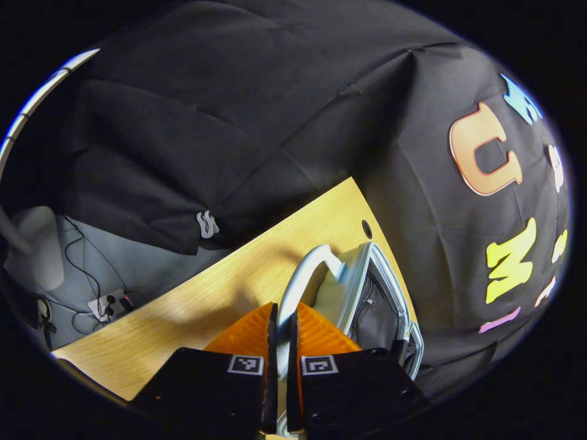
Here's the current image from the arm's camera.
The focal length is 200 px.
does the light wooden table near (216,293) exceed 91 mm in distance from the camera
yes
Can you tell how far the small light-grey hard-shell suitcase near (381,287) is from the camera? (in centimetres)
25.6 cm
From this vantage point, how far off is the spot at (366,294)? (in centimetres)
22.8 cm
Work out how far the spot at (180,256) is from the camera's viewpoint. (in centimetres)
69.5 cm
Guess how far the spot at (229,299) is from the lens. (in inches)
5.2 in
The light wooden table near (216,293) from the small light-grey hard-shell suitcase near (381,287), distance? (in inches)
9.3 in
